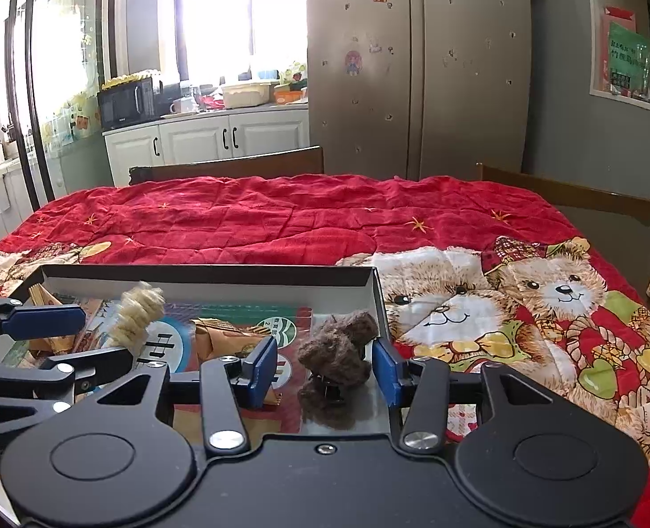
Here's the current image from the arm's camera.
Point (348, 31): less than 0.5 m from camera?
no
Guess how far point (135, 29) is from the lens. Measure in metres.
1.60 m
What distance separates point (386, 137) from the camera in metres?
1.23 m
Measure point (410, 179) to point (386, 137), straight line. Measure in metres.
0.20 m
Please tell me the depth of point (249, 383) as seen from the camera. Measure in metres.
0.09 m
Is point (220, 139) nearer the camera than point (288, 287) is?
no
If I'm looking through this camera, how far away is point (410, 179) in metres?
1.30 m
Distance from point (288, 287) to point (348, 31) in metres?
1.19 m
